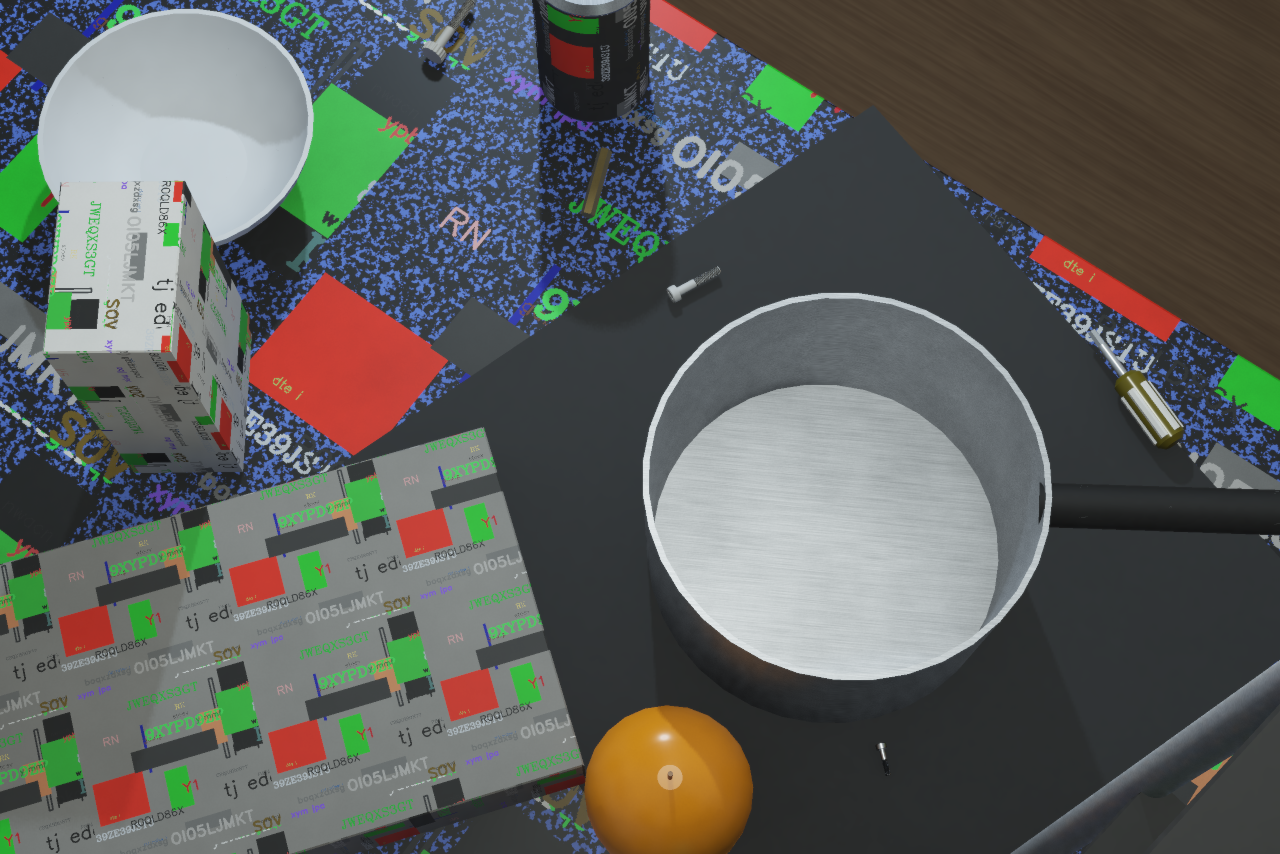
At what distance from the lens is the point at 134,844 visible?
0.916 metres

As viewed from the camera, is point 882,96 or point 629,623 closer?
point 629,623

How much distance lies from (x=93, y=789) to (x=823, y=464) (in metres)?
0.418

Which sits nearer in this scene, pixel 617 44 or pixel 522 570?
pixel 522 570

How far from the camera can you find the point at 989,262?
3.552ft

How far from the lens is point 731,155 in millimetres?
1108

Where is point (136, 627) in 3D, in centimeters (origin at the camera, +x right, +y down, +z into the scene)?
(-25.6, 10.2, 95.4)

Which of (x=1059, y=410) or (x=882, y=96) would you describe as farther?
(x=882, y=96)

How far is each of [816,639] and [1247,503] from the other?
0.773ft

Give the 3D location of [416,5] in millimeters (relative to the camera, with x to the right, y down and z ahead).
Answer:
(-136, -257, 1144)

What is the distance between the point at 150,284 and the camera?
888mm

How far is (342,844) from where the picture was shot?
3.049 ft

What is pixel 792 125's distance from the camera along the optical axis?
1116 millimetres

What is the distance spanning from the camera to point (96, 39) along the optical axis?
1.077m

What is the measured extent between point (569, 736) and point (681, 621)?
0.263 feet

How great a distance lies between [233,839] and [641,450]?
30.2 cm

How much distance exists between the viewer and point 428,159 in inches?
43.58
